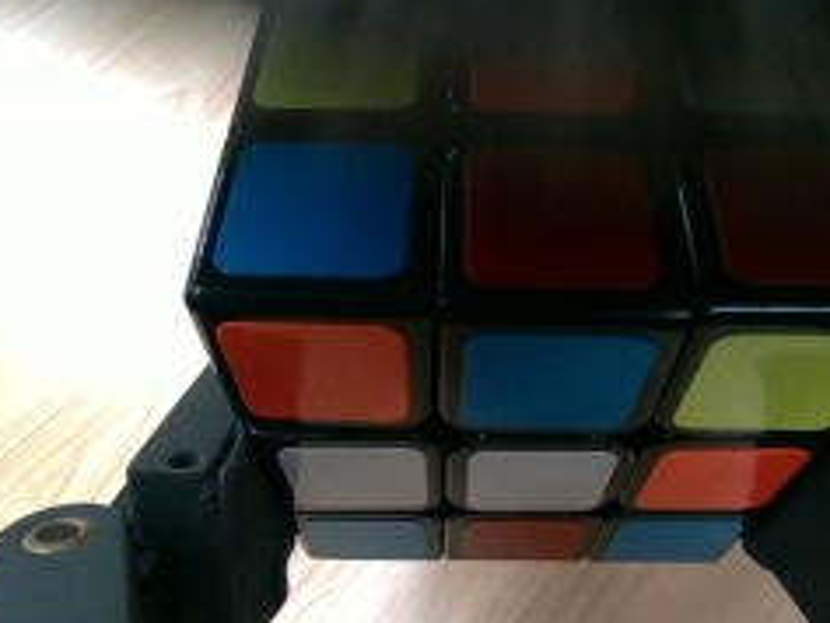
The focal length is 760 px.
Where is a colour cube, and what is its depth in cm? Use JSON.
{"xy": [565, 292], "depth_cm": 6.2}
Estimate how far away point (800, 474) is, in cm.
8.3
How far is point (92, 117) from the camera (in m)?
0.26
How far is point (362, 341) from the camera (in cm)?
6.5
